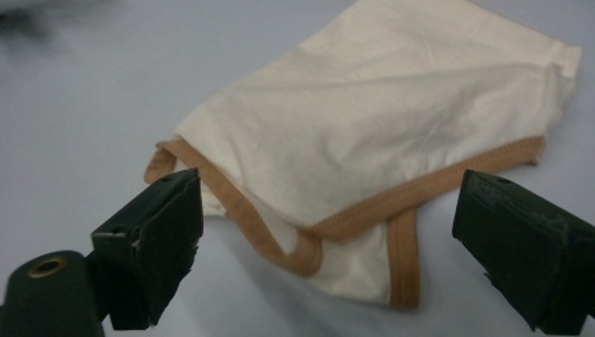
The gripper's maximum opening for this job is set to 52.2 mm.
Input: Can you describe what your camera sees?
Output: A cream cloth with brown edging lies loosely folded on a pale grey surface, with my dark gripper fingers at the lower left and right.
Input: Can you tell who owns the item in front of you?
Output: No, the photo can't show that
Input: Which is the closer of the two, pixel (181, 184) or the folded cream cloth at pixel (364, 141)? Answer in a sentence.
Output: Pixel (181, 184) is closest.
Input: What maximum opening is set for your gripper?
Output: 52.2 mm
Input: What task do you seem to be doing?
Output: Probably picking up or folding fabric
